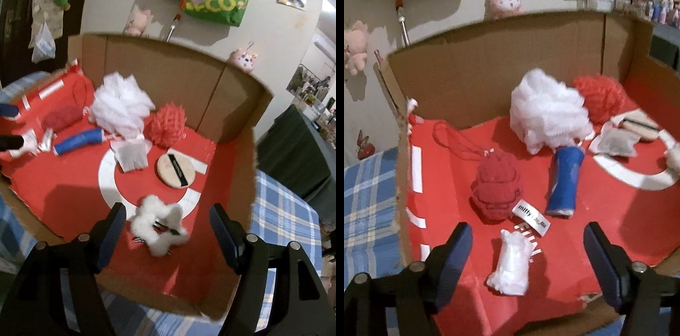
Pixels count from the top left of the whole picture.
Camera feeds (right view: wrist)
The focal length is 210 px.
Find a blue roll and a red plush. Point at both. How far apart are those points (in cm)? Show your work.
Blue roll: at (565, 182), depth ≈ 19.1 cm
Red plush: at (496, 186), depth ≈ 18.0 cm
Offset across the image ≈ 6.2 cm
Depth offset = 19.1 − 18.0 = 1.1 cm
Straight-line distance = √(offset across the image² + depth offset²) = √(6.2² + 1.1²) = 6.3 cm
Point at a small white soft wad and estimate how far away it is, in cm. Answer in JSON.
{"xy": [512, 267], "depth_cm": 14.0}
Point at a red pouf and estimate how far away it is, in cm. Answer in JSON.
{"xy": [602, 98], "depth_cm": 23.7}
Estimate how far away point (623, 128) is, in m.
0.253
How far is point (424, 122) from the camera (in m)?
0.233
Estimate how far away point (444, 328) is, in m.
0.096
